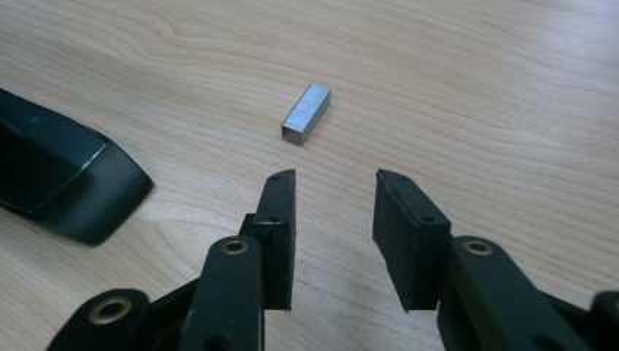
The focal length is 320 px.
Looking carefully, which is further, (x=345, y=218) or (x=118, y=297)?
(x=345, y=218)

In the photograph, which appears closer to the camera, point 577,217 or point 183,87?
point 577,217

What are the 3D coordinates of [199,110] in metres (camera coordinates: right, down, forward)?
(-0.063, -0.037, 0.182)

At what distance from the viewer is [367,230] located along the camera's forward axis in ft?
0.466

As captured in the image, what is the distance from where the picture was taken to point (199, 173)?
159mm

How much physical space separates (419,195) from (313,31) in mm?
174

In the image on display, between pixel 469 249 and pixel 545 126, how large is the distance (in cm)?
14.9

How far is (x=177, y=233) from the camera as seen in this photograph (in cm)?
14.2

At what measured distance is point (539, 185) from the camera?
154 mm

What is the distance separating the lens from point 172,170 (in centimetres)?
16.0

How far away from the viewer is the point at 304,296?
0.127 meters

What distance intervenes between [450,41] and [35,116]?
249mm

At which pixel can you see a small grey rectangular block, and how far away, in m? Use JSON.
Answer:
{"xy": [307, 111], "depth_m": 0.167}

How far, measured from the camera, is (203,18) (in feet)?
0.753

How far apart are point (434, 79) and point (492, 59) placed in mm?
46

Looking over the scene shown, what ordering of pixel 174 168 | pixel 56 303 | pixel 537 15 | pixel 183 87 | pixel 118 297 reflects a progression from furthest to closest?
1. pixel 537 15
2. pixel 183 87
3. pixel 174 168
4. pixel 56 303
5. pixel 118 297

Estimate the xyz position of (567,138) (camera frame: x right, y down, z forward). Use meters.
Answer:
(0.139, -0.020, 0.169)

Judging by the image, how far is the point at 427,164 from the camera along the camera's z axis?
0.527ft
